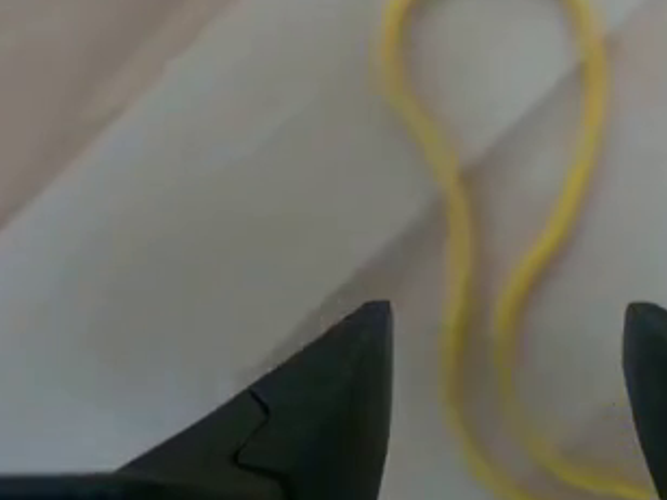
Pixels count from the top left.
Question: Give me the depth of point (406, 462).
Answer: ~12.2 centimeters.

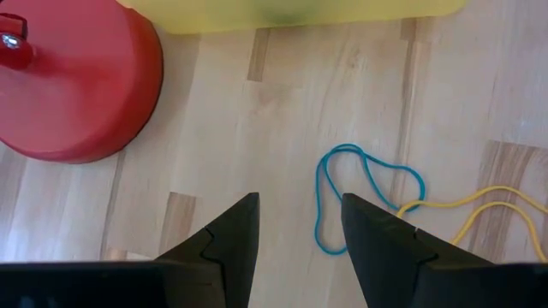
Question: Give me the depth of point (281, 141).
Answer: ~20.8 centimeters.

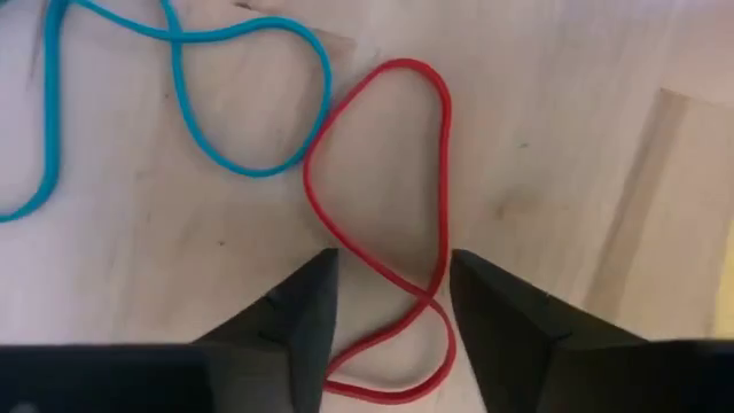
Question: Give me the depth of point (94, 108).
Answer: ~7.9 centimeters.

